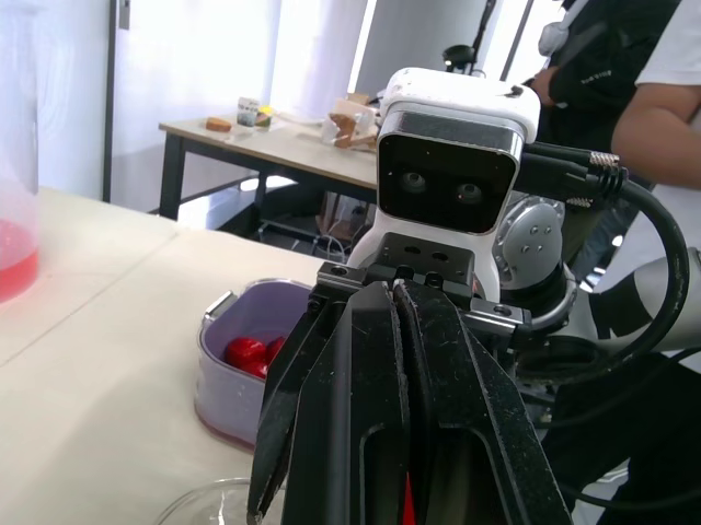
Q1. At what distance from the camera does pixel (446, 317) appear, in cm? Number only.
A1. 7.4

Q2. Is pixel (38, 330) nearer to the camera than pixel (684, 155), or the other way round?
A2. pixel (38, 330)

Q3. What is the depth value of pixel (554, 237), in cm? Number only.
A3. 24.6

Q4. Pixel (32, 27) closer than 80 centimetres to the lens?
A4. yes

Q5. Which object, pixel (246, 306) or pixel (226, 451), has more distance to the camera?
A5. pixel (246, 306)

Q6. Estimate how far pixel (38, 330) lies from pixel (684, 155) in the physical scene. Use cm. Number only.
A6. 75.9

